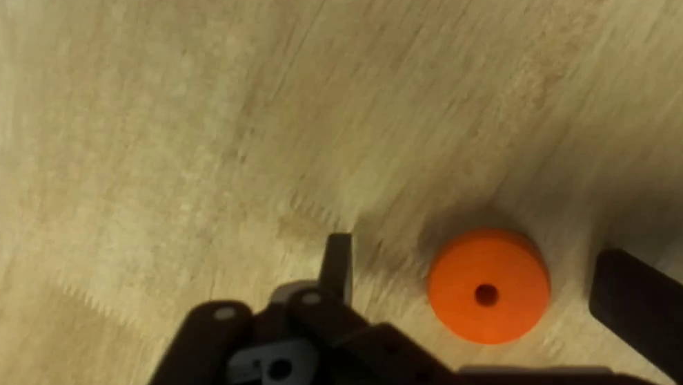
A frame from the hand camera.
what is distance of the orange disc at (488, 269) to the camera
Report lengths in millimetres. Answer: 148 mm
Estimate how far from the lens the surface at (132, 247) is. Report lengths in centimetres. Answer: 19.3 cm
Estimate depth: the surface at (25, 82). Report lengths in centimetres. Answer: 18.4 cm
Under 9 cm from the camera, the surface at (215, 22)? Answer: No
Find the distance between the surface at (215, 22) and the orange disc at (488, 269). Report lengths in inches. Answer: 4.4 in
